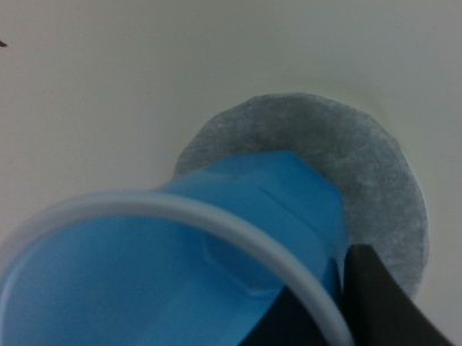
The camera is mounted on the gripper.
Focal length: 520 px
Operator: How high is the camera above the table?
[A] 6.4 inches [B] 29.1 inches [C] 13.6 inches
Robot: A
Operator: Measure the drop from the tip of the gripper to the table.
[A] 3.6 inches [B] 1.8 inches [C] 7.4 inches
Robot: B
